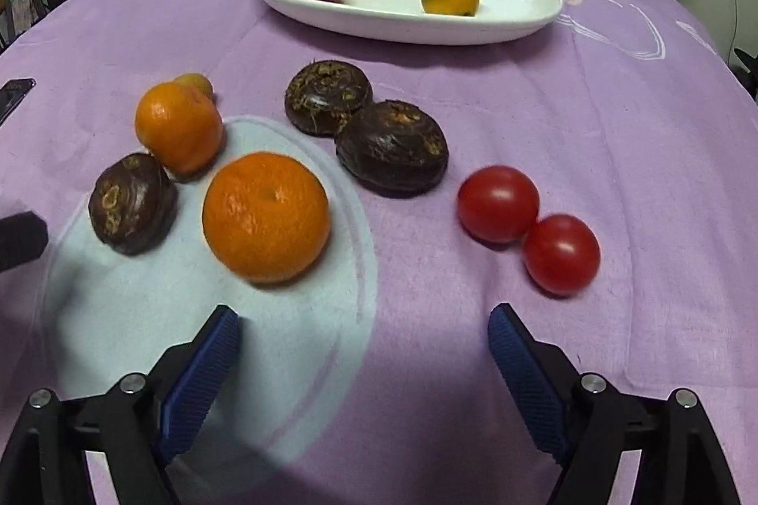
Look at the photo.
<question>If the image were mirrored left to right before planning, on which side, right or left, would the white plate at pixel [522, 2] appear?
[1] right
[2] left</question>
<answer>[2] left</answer>
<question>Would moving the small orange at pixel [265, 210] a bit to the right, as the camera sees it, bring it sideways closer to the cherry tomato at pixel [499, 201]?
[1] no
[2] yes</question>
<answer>[2] yes</answer>
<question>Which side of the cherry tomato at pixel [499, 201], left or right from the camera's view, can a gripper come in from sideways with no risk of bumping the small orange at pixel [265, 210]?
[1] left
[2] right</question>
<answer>[2] right</answer>
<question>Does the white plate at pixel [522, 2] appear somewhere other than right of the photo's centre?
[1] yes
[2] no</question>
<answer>[2] no</answer>
